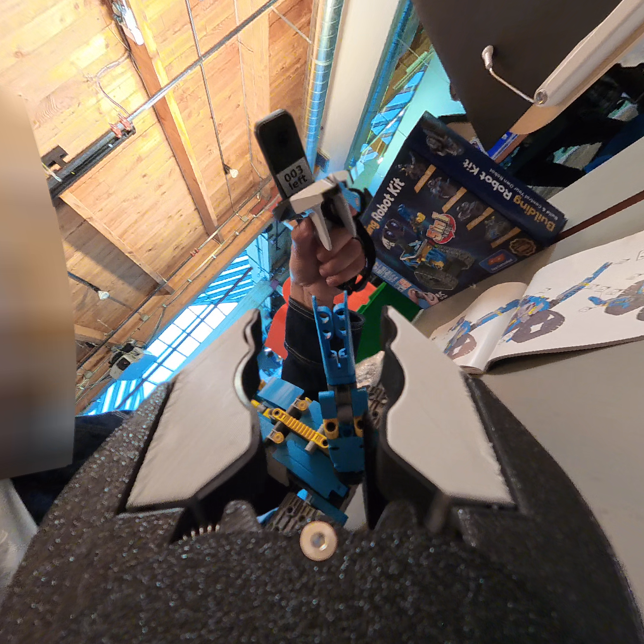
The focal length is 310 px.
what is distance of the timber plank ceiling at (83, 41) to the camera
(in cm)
240 cm
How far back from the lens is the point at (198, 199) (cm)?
461 cm
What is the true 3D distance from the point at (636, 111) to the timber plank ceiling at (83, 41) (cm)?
361 cm
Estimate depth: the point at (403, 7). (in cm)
363 cm
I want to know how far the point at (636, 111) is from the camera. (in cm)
181 cm
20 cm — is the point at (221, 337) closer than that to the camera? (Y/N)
Y
